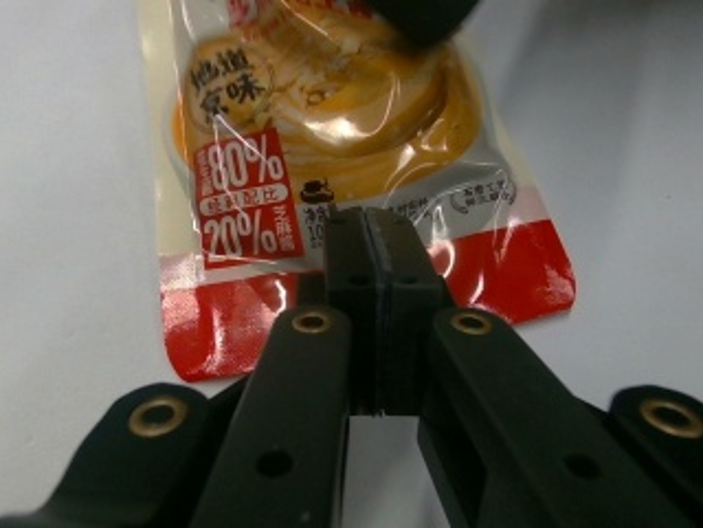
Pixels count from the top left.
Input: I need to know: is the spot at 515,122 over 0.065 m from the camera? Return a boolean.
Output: true
